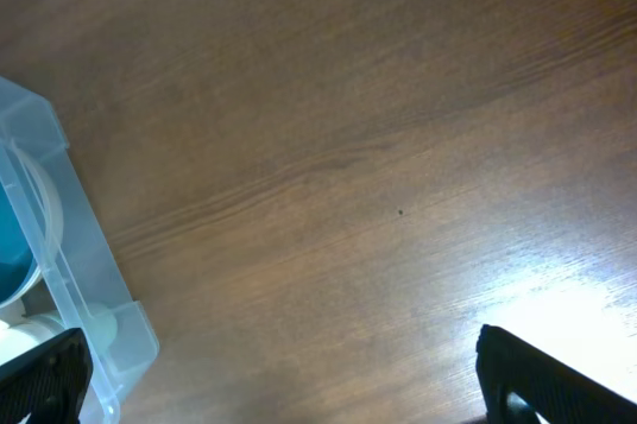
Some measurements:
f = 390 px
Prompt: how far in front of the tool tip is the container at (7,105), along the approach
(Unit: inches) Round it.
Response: Approximately 13 in

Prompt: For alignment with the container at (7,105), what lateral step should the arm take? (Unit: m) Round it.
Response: Left by 0.27 m

